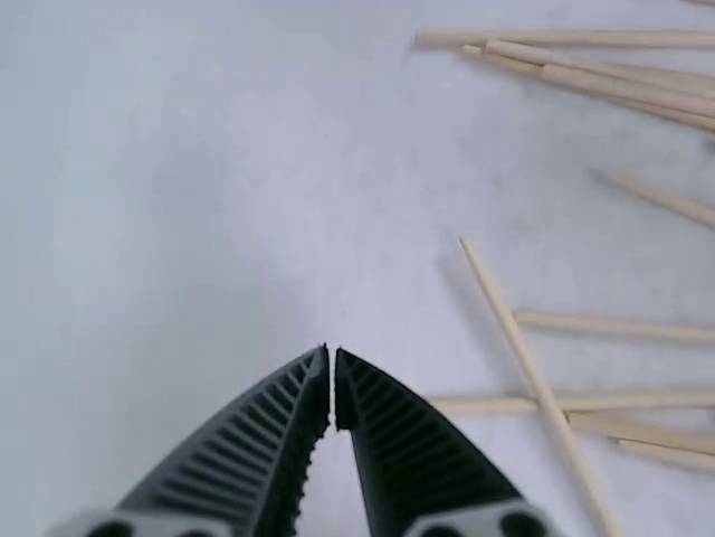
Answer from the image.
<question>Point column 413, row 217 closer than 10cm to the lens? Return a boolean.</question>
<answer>False</answer>
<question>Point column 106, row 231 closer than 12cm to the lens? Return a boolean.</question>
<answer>False</answer>
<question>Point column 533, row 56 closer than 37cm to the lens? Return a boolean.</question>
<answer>True</answer>
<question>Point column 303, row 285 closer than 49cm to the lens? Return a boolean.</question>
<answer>True</answer>
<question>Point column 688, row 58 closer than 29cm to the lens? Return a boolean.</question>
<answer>True</answer>
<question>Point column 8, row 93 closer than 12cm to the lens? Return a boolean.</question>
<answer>False</answer>
